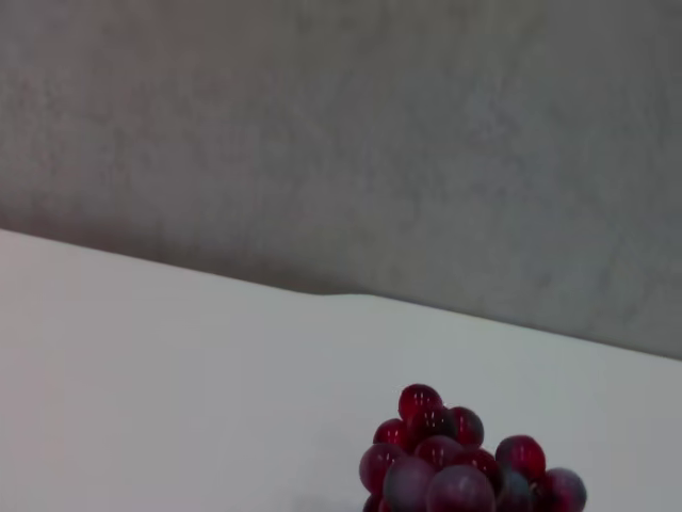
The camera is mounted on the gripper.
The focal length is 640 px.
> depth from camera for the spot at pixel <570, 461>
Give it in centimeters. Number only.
37
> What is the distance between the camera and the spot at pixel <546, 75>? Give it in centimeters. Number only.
46
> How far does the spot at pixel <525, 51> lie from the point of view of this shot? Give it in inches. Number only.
18
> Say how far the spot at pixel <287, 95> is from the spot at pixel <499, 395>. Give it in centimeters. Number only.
27
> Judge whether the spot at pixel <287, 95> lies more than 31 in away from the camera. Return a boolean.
False
